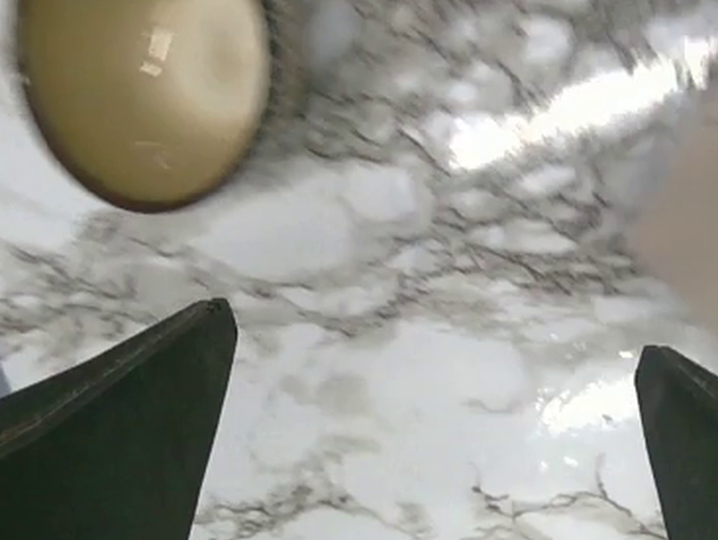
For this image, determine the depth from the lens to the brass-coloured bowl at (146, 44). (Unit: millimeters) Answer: 320
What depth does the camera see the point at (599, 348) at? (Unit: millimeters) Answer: 283
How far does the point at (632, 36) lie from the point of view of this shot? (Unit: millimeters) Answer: 253
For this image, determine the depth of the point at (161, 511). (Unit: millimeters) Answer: 127
